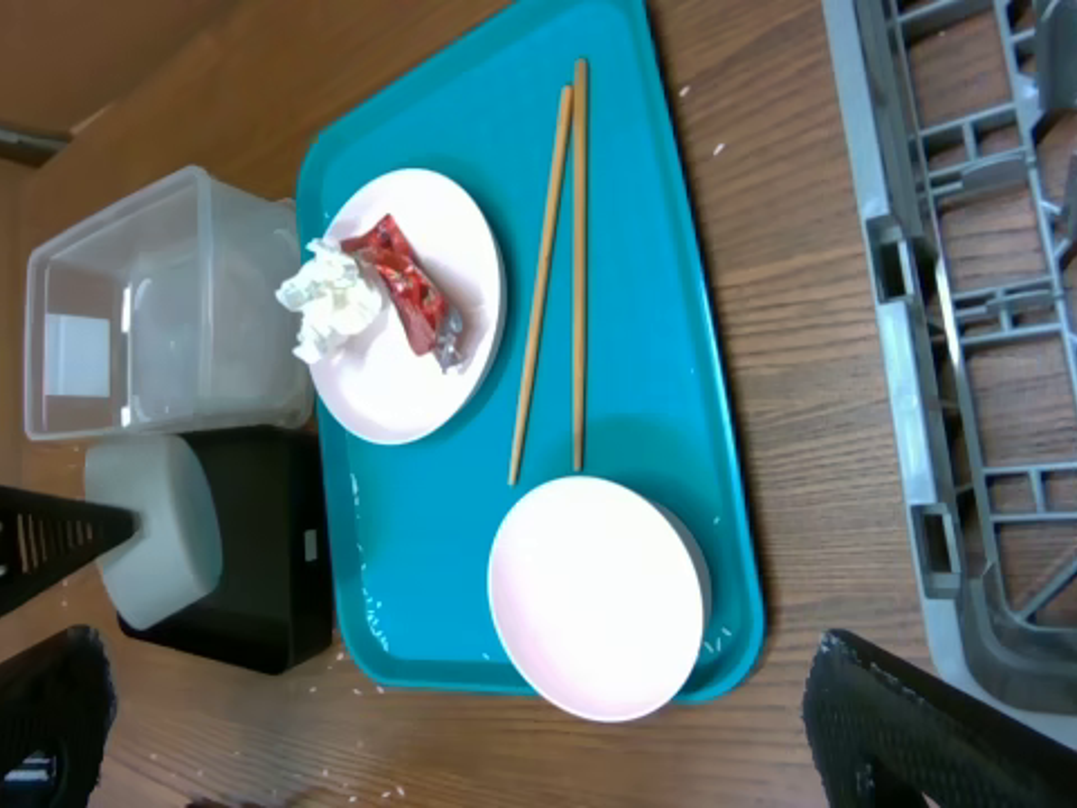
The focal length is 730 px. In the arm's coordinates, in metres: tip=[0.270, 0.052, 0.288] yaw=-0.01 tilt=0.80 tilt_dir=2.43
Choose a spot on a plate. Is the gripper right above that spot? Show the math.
Plate: pixel (389, 393)
Going straight down, the gripper lands at: (864, 506)
Error right in the picture ≈ -0.297 m
Error up in the picture ≈ 0.061 m
Picture right, in the arm's axes = (cos(yaw), sin(yaw)) = (cos(-0.01), sin(-0.01)) = (1.000, -0.010)
Picture up, in the arm's axes = (-sin(yaw), cos(yaw)) = (0.010, 1.000)
Move = error right × picture right + error up × picture up = -0.297 × (1.000, -0.010) + 0.061 × (0.010, 1.000) = (-0.296, 0.064) m
Goal = tip + move = (0.270, 0.052) + (-0.296, 0.064) = (-0.026, 0.116) m
Length of the move = √((-0.296)² + 0.064²) = 0.303 m
Lined up (within 0.02 m)? 0.303 ≥ 0.02, so no
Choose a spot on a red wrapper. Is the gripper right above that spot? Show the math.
Red wrapper: pixel (380, 248)
Going straight down, the gripper lands at: (864, 506)
Error right in the picture ≈ -0.295 m
Error up in the picture ≈ 0.162 m
Picture right, in the arm's axes = (cos(yaw), sin(yaw)) = (cos(-0.01), sin(-0.01)) = (1.000, -0.010)
Picture up, in the arm's axes = (-sin(yaw), cos(yaw)) = (0.010, 1.000)
Move = error right × picture right + error up × picture up = -0.295 × (1.000, -0.010) + 0.162 × (0.010, 1.000) = (-0.293, 0.165) m
Goal = tip + move = (0.270, 0.052) + (-0.293, 0.165) = (-0.023, 0.217) m
Length of the move = √((-0.293)² + 0.165²) = 0.336 m
Lined up (within 0.02 m)? 0.336 ≥ 0.02, so no
